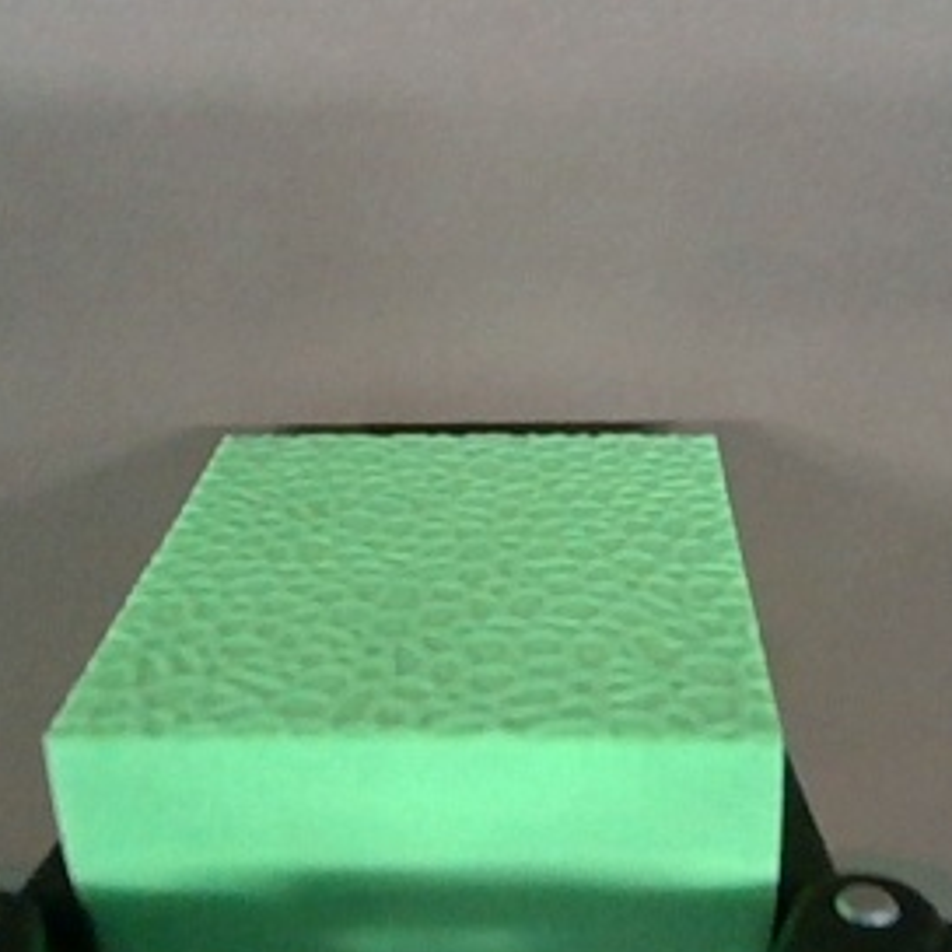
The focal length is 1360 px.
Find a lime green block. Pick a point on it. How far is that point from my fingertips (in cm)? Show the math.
Where the fingertips would meet: at (461, 768), depth ≈ 16.4 cm
Lime green block: at (414, 757), depth ≈ 10.6 cm
Ahead = object depth - fingertip depth = 10.6 - 16.4 = -5.8 cm
Right of the fingertips ≈ 0.0 cm
Down from the fingertips ≈ -2.2 cm
Total distance = √(ahead² + right² + down²) = √((-5.8)² + 0.0² + (-2.2)²) = 6.2 cm
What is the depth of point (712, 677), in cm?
11.4
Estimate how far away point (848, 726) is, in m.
0.190
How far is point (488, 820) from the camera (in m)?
0.108
